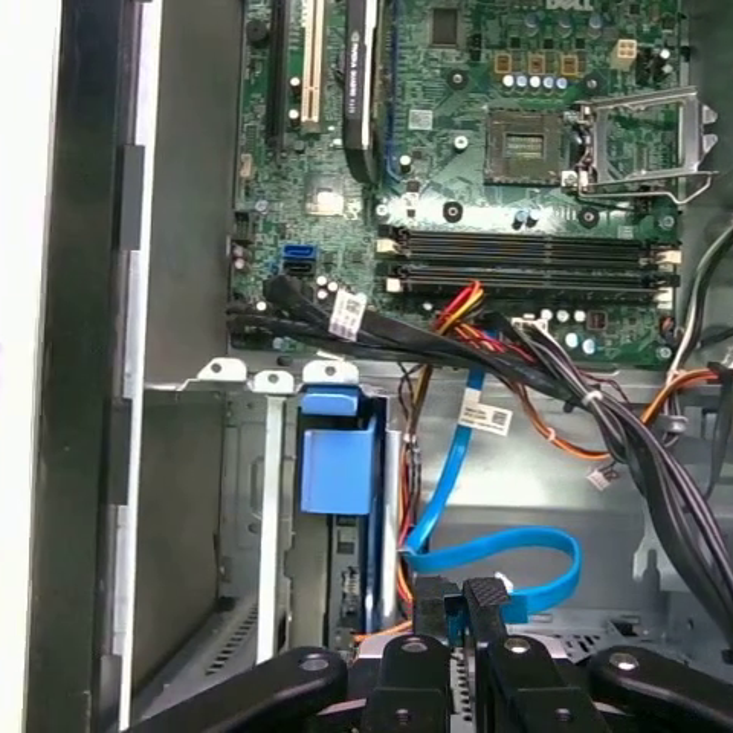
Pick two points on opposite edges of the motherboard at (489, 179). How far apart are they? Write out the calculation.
Physical size ≈ 22.8 cm
Edges: (238, 174), (658, 183)
Apparent size = √((658 - 238)² + (183 - 174)²) = 420 px
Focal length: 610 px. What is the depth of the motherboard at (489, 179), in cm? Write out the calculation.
Distance from the camera = focal length × physical size / apparent size = 610 × 22.8 / 420 = 33.1 cm
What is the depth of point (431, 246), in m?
0.325
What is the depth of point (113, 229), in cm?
17.6
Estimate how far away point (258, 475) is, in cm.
34.3
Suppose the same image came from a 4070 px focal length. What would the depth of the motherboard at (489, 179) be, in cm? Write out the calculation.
Distance from the camera = focal length × physical size / apparent size = 4070 × 22.8 / 420 = 220.9 cm
